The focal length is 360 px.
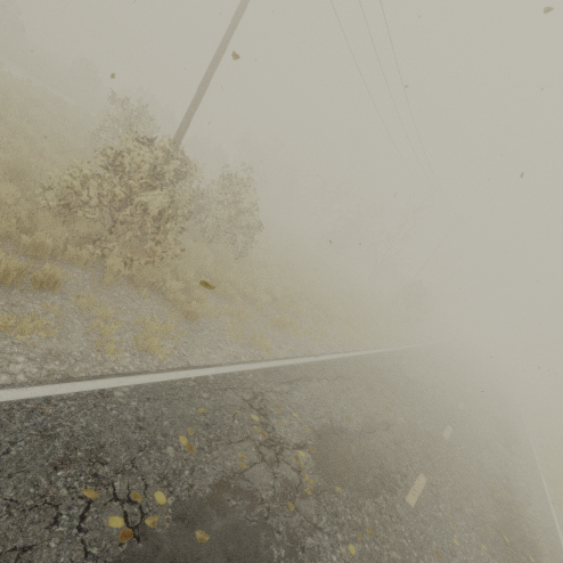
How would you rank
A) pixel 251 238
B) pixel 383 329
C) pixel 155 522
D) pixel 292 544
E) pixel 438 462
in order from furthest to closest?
pixel 383 329, pixel 251 238, pixel 438 462, pixel 292 544, pixel 155 522

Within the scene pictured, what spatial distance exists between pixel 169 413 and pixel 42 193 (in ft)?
19.8

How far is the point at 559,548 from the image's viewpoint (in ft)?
31.9

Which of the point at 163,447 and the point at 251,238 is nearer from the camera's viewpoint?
the point at 163,447

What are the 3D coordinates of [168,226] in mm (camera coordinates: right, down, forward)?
(-2421, -1218, 7823)

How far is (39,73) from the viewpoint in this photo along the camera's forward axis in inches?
928

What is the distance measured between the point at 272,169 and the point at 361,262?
16.1 meters

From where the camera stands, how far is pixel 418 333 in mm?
28554

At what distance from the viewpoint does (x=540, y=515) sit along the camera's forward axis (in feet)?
35.7

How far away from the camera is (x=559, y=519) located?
39.8 ft

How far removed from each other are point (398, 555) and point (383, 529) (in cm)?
36

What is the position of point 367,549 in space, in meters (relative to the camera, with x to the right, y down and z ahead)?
(1.18, 3.60, 5.24)

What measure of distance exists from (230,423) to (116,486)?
81.9 inches

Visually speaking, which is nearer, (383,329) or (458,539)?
(458,539)

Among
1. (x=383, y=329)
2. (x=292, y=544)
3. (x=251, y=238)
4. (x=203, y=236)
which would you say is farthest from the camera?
(x=383, y=329)

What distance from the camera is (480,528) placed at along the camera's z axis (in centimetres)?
776

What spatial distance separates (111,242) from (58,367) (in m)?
4.27

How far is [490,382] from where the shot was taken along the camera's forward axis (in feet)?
95.4

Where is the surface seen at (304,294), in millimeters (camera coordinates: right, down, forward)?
(1023, 491, 15574)

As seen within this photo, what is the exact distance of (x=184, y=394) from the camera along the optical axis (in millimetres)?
5699

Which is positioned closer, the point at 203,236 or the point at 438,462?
the point at 438,462

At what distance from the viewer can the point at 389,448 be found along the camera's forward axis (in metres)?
8.24
